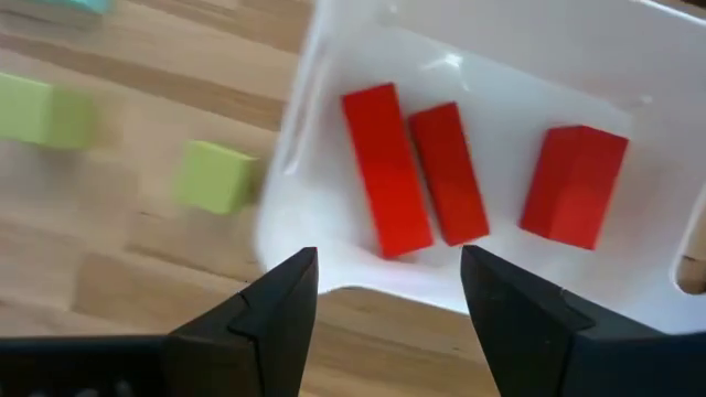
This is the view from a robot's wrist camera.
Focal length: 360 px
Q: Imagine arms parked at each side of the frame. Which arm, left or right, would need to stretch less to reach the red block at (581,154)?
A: Right
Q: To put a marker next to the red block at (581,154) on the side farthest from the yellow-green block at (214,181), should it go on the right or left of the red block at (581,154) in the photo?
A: Right
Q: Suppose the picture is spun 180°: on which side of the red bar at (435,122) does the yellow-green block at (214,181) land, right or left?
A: Right
